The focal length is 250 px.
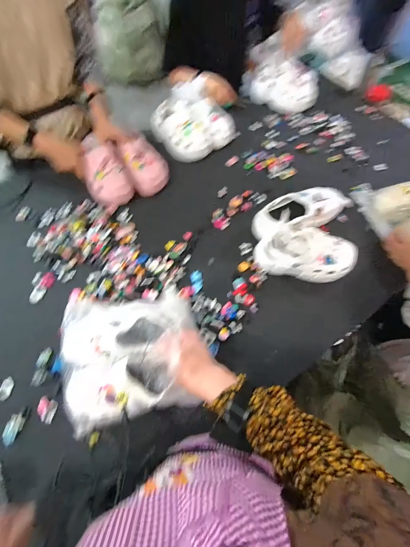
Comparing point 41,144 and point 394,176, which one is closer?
point 41,144

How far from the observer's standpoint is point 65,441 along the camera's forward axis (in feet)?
1.618

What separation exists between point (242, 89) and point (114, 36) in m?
1.566

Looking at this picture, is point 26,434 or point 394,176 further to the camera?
point 394,176

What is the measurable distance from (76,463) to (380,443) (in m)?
0.752

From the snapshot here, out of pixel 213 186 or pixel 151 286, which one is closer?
pixel 151 286

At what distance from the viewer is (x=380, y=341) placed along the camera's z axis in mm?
822

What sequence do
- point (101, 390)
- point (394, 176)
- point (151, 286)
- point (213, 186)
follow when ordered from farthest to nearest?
point (394, 176) > point (213, 186) > point (151, 286) > point (101, 390)

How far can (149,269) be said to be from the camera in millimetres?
688

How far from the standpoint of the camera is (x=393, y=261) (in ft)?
2.441

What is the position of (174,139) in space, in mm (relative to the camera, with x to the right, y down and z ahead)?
(-107, -460, 867)

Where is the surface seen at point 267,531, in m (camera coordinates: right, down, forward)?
(0.050, 0.204, 0.199)

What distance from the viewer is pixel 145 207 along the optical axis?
79.9cm

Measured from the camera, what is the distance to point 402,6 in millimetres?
1524

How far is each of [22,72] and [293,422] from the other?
0.994 m

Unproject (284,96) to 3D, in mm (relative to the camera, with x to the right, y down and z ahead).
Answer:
(329, -731, 1040)

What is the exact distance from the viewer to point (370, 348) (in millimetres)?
841

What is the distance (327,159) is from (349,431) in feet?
3.033

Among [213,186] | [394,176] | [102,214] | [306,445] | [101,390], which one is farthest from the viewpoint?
[394,176]

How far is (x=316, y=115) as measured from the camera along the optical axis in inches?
43.34

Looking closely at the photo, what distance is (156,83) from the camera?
2333mm

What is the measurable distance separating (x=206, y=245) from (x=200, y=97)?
0.579 metres

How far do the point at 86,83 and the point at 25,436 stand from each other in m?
0.966
